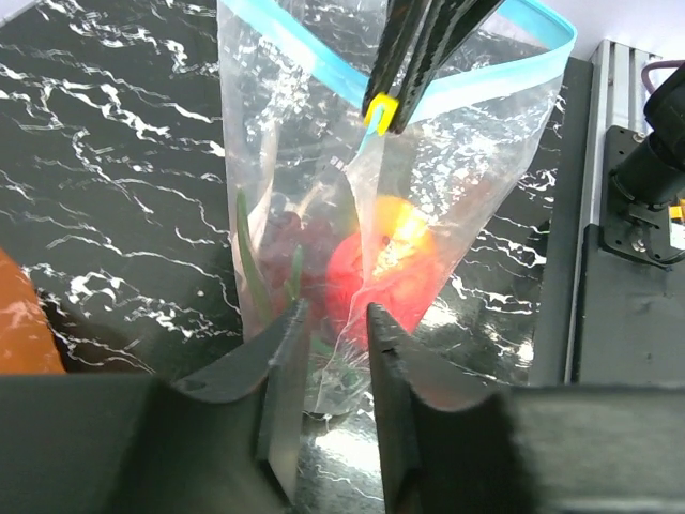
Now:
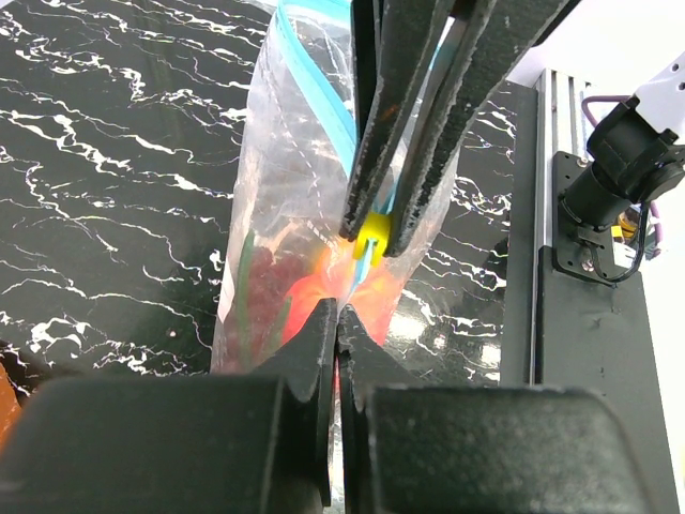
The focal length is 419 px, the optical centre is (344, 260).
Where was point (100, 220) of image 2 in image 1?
[138, 183]
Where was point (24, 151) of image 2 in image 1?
[73, 118]
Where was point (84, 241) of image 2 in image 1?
[122, 202]
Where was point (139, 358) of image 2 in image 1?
[168, 314]
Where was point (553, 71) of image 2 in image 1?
[613, 42]
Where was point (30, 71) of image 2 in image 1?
[82, 44]
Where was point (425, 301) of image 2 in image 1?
[457, 274]
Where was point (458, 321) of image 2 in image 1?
[491, 297]
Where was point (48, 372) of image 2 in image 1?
[84, 322]
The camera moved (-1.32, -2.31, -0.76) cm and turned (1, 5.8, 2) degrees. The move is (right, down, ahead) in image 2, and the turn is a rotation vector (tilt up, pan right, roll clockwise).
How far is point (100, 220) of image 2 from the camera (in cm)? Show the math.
Same point in image 1: (138, 183)
Lens distortion: small
Without the rotation = (138, 183) rotated by (-1, -5.8, -2) degrees = (80, 195)
Disparity in y = 195 - 220 = -25 px
Pixels from centre = 195 - 260 = -65 px
Depth = (focal length * move down - pixels from centre * move ahead) / disparity = (419 * (-2.31) - (-65) * (-0.76)) / (-25) = (-967.89 - 49.4) / (-25) = -1017.29 / (-25) = 40.7 cm
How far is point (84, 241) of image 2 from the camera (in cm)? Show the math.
Same point in image 1: (122, 202)
Lens distortion: small
Without the rotation = (122, 202) rotated by (-1, -5.8, -2) degrees = (63, 215)
Disparity in y = 215 - 241 = -26 px
Pixels from centre = 215 - 260 = -45 px
Depth = (focal length * move down - pixels from centre * move ahead) / disparity = (419 * (-2.31) - (-45) * (-0.76)) / (-26) = (-967.89 - 34.2) / (-26) = -1002.09 / (-26) = 38.5 cm
